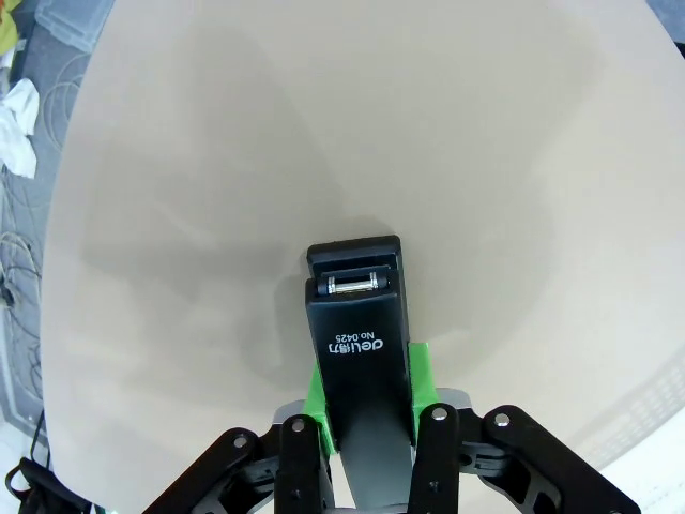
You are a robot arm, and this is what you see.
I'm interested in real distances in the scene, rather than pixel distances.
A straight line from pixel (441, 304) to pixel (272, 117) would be 9 cm long.
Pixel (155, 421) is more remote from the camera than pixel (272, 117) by 9 cm.
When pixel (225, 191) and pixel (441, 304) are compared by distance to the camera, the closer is pixel (225, 191).
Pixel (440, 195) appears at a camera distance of 13 cm.
